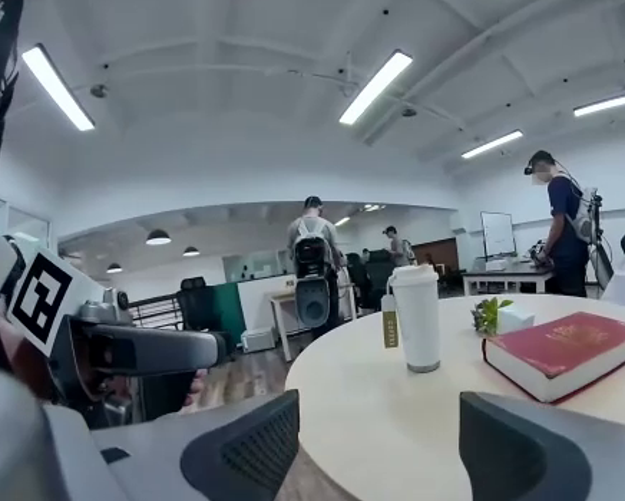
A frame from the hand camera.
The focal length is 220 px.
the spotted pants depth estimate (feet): no spotted pants in this image
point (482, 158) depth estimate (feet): 13.3
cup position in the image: (417, 317)
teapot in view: no
